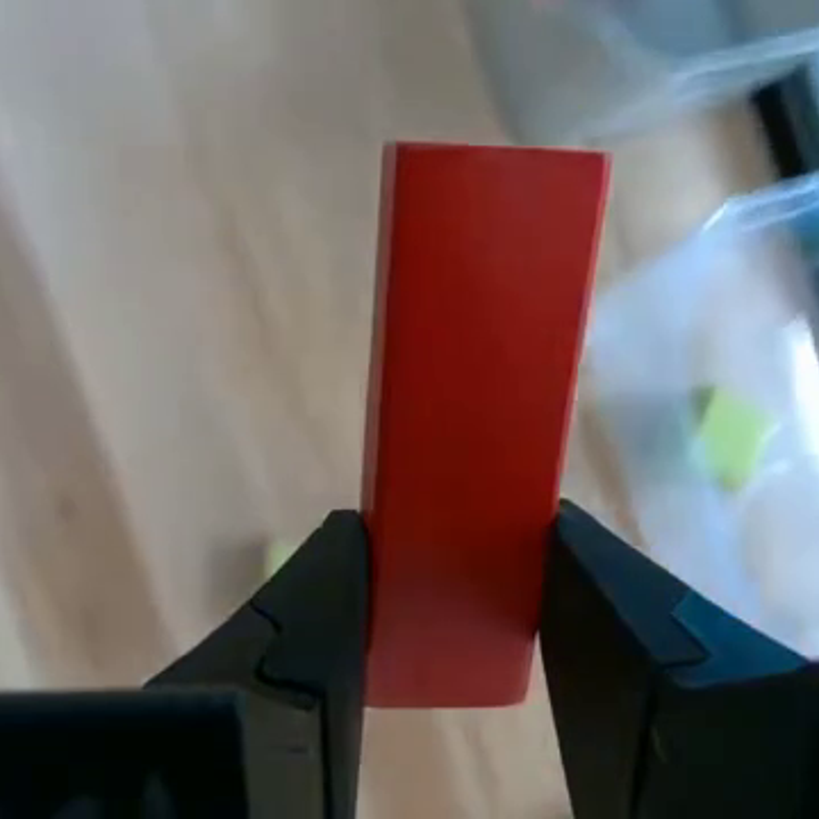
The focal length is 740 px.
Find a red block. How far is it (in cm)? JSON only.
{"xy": [478, 410], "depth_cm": 9.0}
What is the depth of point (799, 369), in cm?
34.8
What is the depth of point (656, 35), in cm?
33.5
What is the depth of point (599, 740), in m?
0.071
